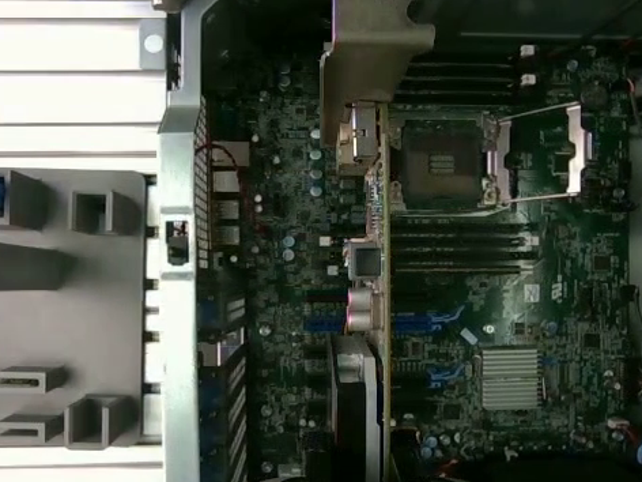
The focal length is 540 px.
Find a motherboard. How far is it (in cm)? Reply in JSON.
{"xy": [510, 350], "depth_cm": 39.2}
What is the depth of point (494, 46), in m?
0.39
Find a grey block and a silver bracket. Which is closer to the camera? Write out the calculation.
Grey block: pixel (99, 418), depth ≈ 39.0 cm
Silver bracket: pixel (377, 40), depth ≈ 12.4 cm
Comparison: 12.4 < 39.0
Closer to the camera: silver bracket
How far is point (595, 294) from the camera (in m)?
0.40
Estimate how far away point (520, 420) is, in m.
0.40
